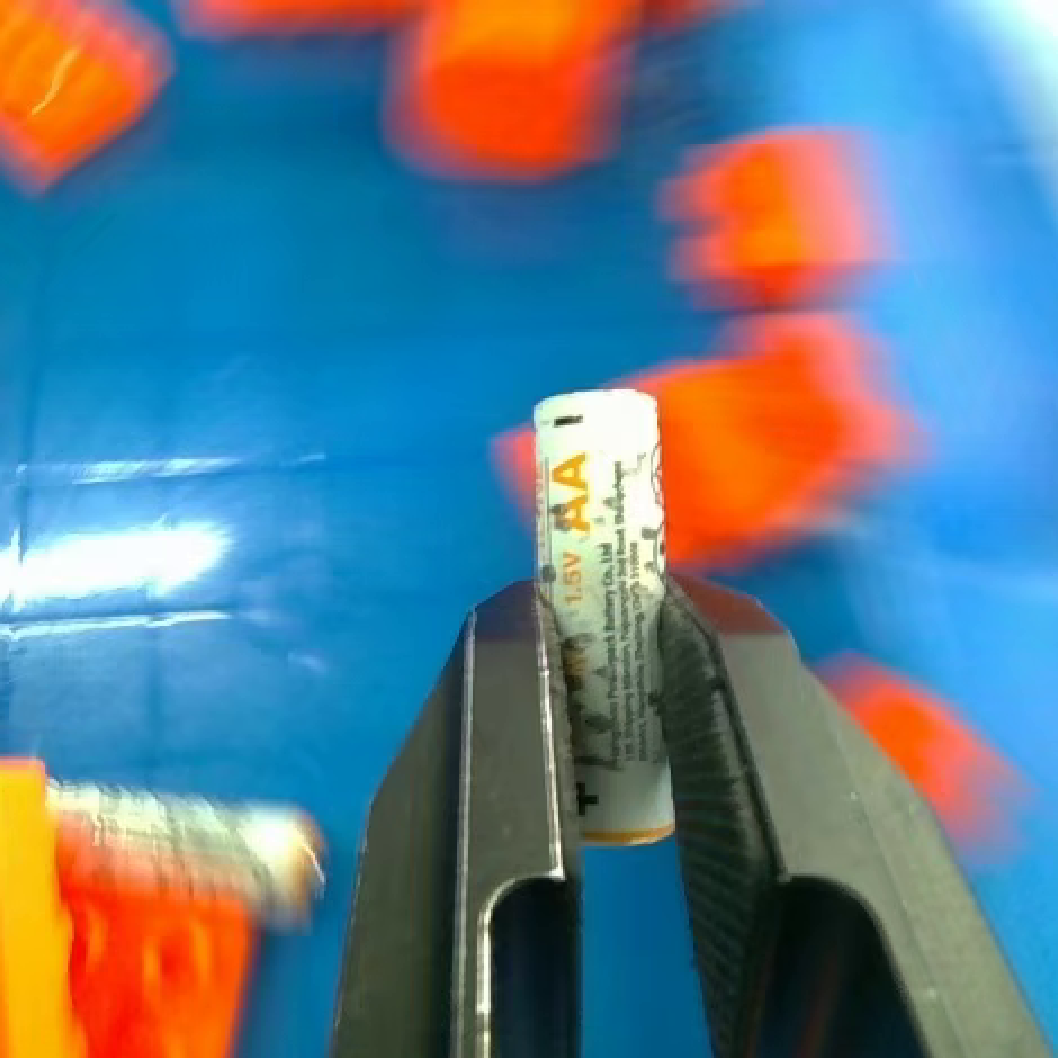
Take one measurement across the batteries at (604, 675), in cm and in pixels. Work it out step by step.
Actual size ~ 4.7 cm
Endpoints: (596, 390), (609, 842)
Size in pixels = sqrt((609 - 596)**2 + (842 - 390)**2) = 452 px
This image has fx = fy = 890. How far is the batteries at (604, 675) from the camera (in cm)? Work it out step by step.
Distance = focal length * actual size / size in pixels = 890 * 4.7 / 452 = 9.3 cm
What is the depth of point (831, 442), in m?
0.153
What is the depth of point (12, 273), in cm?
17.4
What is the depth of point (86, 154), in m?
0.183
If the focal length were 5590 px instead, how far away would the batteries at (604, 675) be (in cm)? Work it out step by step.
Distance = focal length * actual size / size in pixels = 5590 * 4.7 / 452 = 58.1 cm
